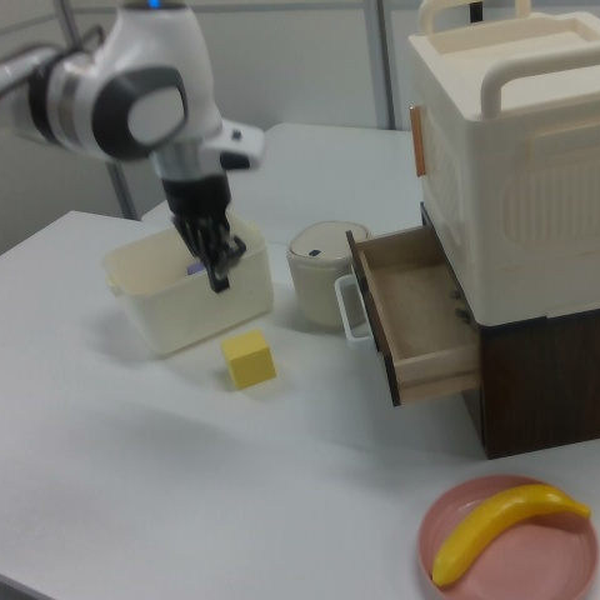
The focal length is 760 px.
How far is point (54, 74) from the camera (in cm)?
73.5
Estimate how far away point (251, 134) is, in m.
0.86
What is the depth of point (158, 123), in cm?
74.7
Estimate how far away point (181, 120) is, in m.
0.77
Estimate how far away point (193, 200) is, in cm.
86.7
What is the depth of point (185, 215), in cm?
88.0
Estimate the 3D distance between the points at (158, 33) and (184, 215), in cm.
21.3
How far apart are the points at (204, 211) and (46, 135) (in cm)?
18.8
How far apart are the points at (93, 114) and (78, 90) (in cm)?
3.0
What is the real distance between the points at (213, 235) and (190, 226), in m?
0.04
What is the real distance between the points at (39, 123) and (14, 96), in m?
0.03
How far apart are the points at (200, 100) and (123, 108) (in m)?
0.11
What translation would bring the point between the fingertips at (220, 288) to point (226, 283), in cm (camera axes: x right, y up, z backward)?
1.1, 0.6, 1.5
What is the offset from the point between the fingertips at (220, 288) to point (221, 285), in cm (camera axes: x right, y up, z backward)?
0.5, 0.3, 2.0
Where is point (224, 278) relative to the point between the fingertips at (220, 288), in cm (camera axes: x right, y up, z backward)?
0.9, 1.2, 2.2
